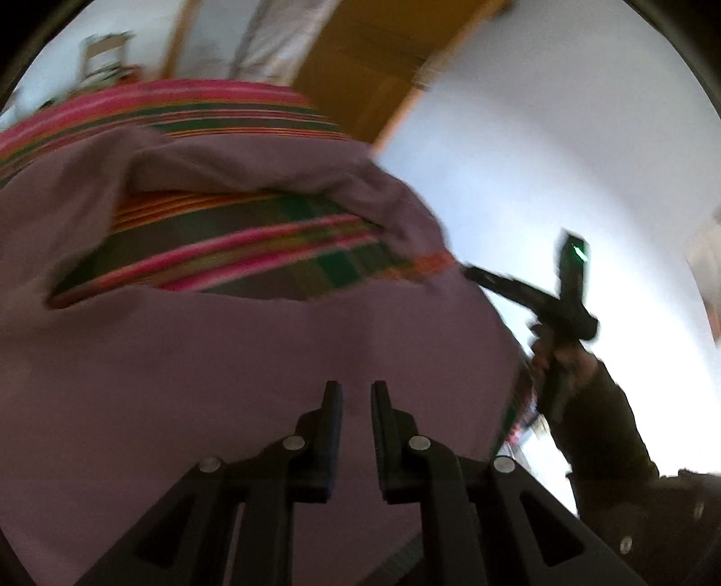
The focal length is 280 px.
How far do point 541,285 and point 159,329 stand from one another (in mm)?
1171

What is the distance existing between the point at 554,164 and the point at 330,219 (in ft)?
3.233

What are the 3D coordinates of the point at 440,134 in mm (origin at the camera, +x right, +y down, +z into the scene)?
(358, -782, 964)

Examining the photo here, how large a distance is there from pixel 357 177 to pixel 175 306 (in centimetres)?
23.2

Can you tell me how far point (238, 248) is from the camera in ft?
0.643

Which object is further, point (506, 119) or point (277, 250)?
point (506, 119)

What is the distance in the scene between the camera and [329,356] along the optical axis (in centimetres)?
17.8

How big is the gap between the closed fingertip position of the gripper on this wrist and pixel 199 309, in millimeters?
106

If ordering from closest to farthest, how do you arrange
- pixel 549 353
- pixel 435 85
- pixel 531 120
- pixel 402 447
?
pixel 402 447, pixel 549 353, pixel 531 120, pixel 435 85

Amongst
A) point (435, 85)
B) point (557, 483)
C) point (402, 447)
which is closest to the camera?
point (402, 447)

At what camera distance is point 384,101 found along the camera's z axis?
32.31 inches

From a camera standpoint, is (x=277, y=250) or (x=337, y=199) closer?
(x=277, y=250)

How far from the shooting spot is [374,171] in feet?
1.017

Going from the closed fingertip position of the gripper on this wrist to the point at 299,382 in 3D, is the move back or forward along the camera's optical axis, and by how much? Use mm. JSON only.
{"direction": "forward", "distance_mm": 30}

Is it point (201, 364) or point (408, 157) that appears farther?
point (408, 157)

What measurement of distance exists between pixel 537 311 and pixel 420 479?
9.96 inches

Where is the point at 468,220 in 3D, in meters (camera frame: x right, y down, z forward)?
(0.466, -0.401, 1.045)

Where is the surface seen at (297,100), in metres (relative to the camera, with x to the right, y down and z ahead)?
(-0.126, -0.451, 0.439)

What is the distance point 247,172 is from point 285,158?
0.130ft

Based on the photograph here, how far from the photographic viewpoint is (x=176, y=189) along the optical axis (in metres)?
0.175

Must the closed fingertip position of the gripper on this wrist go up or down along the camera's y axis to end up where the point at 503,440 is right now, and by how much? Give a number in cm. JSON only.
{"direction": "down", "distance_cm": 8.7}

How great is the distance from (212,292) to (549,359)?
340 mm

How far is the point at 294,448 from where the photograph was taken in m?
0.074

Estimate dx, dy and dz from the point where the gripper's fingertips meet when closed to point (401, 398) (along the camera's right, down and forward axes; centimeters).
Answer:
(3.1, 2.3, 5.5)

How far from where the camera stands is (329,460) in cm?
7.2

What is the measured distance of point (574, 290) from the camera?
0.230 metres

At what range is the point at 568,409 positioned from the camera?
0.802ft
